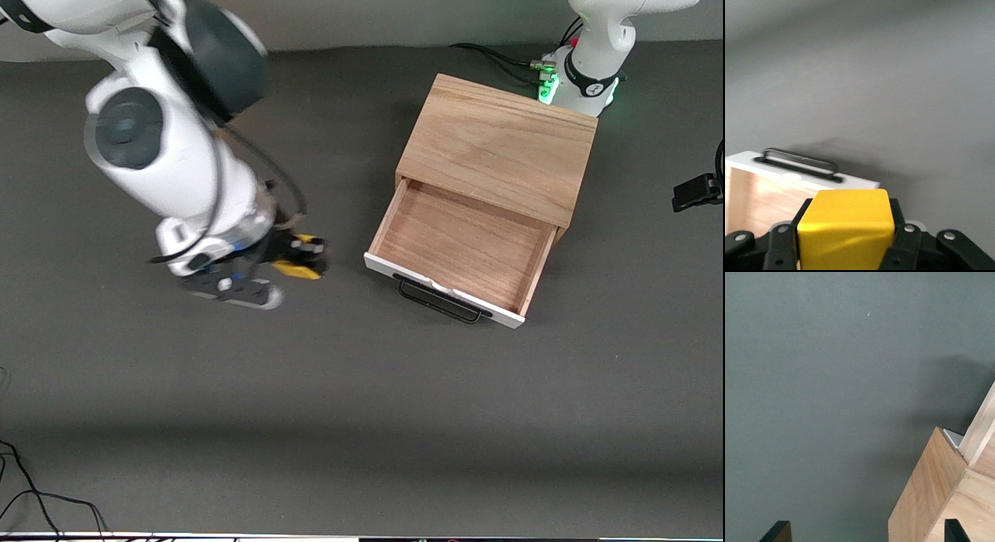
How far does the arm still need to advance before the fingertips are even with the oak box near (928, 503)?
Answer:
0.263 m
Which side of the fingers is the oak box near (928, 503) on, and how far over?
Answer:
0.079 m to the right
